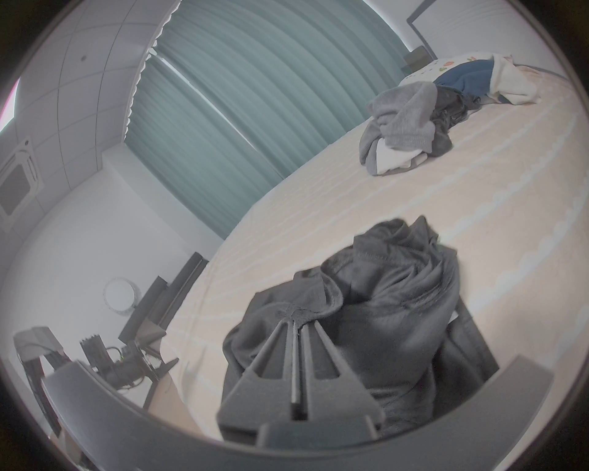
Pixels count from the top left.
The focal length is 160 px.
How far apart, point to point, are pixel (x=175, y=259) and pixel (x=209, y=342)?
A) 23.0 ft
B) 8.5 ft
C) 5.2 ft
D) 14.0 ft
B) 8.5 ft
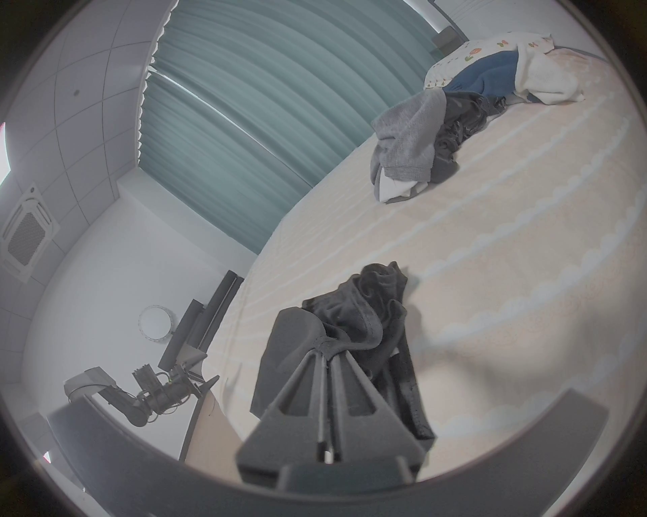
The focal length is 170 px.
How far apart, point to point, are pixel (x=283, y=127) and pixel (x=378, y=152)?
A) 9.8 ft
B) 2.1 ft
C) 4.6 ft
C) 4.6 ft
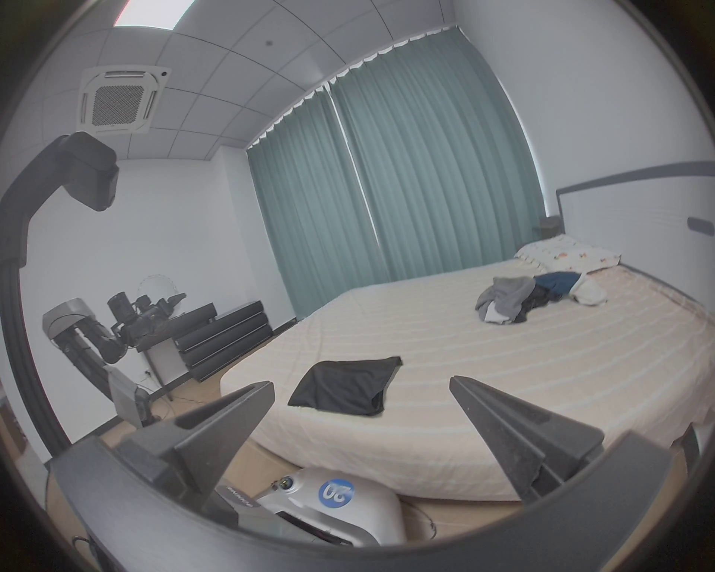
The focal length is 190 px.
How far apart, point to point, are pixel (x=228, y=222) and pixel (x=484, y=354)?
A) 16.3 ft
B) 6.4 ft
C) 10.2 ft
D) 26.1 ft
C) 10.2 ft
